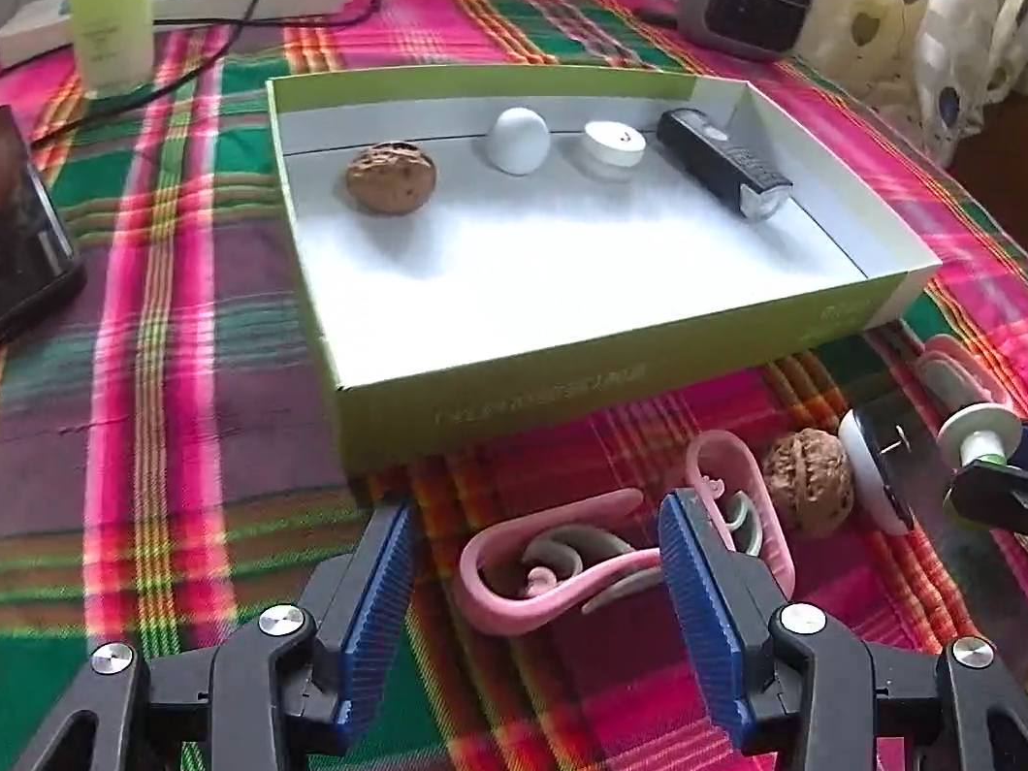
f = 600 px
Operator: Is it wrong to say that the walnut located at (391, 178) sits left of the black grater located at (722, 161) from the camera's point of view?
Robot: no
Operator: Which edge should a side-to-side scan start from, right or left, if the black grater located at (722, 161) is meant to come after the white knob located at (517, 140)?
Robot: left
